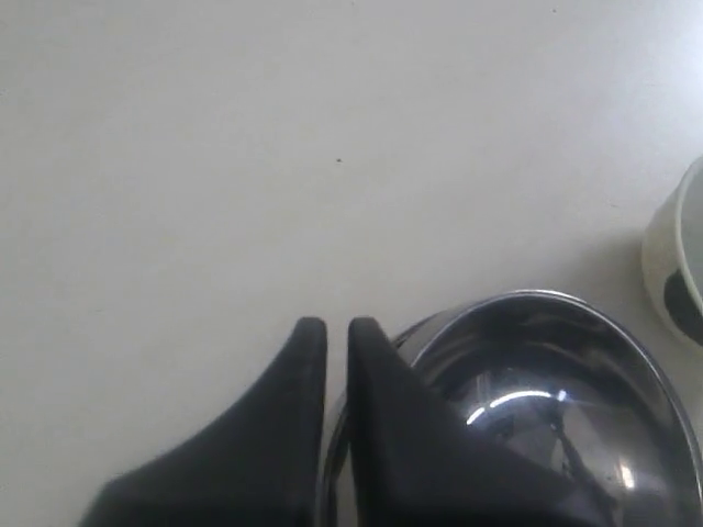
[request] Distance of the surface at x=151, y=205 from the lens?
[reply] 254 millimeters
[request] Depth estimate for the surface at x=238, y=131, please.
[reply] 275 millimeters
[request] What distance is the surface at x=247, y=96 from the camera at?
[reply] 283 millimeters
[request] Of the surface at x=19, y=489 and the surface at x=231, y=214, which lies nearer to the camera?
[reply] The surface at x=19, y=489
[request] What is the depth value of the surface at x=160, y=74?
[reply] 278 millimeters
[request] Range to the surface at x=135, y=126?
[reply] 266 millimeters
